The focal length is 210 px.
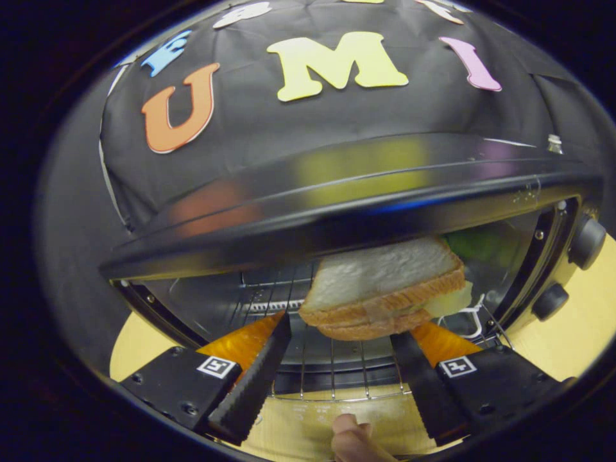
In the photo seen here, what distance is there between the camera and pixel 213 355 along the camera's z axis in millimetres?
83

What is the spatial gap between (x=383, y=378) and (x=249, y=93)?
0.653 m

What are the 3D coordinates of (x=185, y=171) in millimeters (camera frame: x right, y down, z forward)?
(-343, -188, 486)

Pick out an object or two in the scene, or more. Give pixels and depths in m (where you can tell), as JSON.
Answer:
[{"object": "yellow table", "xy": [586, 315]}, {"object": "black toaster oven", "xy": [336, 192], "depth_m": 0.060}]

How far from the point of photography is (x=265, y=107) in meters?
0.422

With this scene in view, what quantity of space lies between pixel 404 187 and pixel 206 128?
1.891 ft

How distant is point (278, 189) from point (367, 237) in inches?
1.76

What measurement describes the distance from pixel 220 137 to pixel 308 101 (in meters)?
0.236

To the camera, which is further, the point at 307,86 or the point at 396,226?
the point at 307,86

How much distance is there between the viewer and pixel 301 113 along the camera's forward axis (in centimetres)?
42.0

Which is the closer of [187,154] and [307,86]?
[307,86]

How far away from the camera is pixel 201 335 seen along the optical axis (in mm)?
134

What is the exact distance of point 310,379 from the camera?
0.462 ft

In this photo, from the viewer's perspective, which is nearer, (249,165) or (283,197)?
(283,197)

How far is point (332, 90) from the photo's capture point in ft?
1.296

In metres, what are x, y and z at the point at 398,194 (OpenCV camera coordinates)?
(0.022, -0.011, 0.049)

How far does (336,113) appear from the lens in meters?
0.412

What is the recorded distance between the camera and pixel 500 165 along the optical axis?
5.3 centimetres
